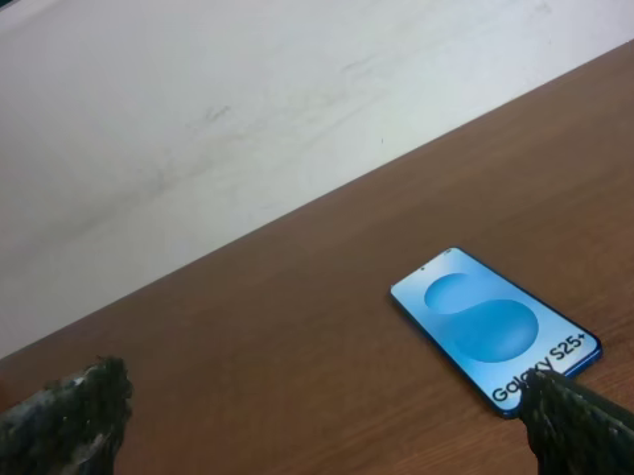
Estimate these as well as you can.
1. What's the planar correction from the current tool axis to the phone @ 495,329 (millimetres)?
right: 112 millimetres, down: 114 millimetres
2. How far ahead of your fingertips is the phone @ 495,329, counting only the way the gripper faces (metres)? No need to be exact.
0.17 metres
